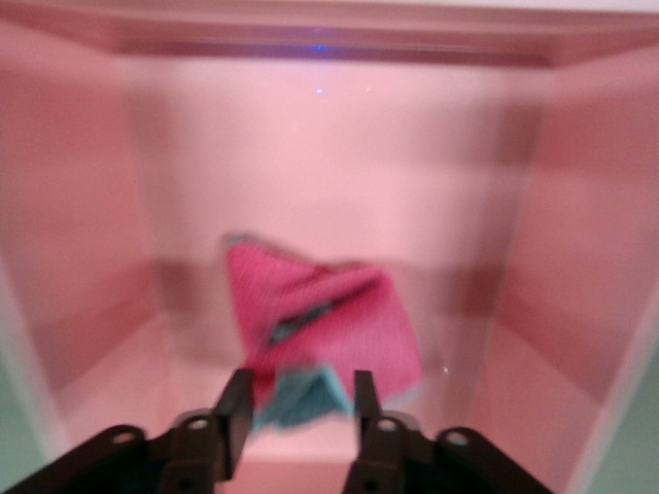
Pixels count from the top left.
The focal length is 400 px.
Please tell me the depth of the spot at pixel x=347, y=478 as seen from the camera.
~8.8 cm
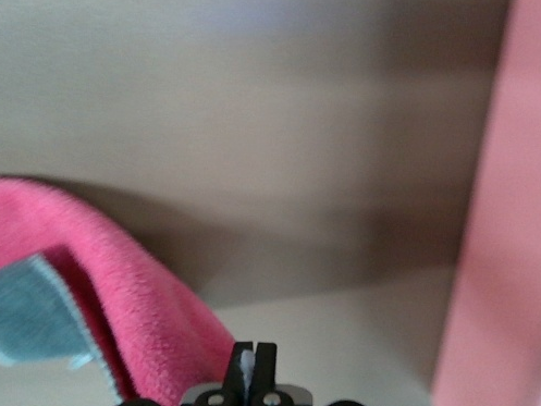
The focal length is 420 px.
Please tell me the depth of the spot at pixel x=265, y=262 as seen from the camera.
~24.0 cm
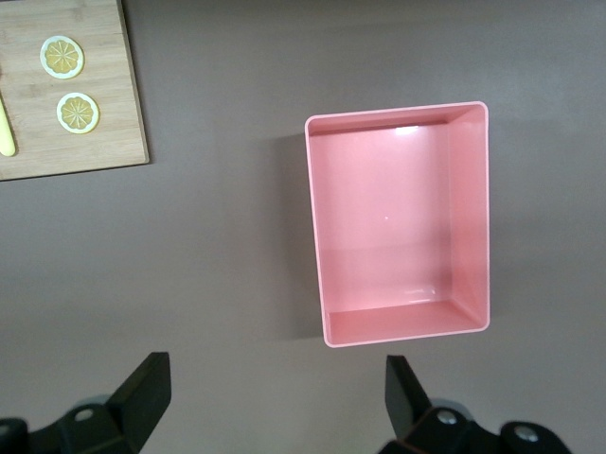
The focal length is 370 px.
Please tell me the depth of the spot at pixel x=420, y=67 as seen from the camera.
~55.7 cm
